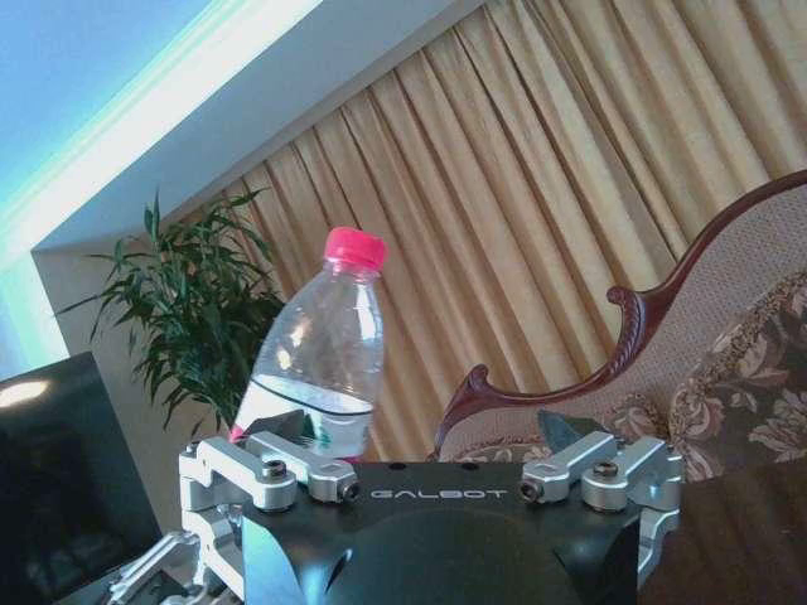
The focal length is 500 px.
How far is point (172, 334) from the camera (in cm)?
207.3
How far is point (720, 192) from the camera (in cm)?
197.0
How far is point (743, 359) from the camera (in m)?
1.27
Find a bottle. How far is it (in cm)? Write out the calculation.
Pixel: (317, 357)
Edges: (305, 415), (356, 229)
Size in pixels = sqrt((356 - 305)^2 + (415 - 229)^2) = 193 px
Physical size ≈ 9.7 cm
Distance = focal length * physical size / size in pixels = 500 * 9.7 / 193 = 25.1 cm
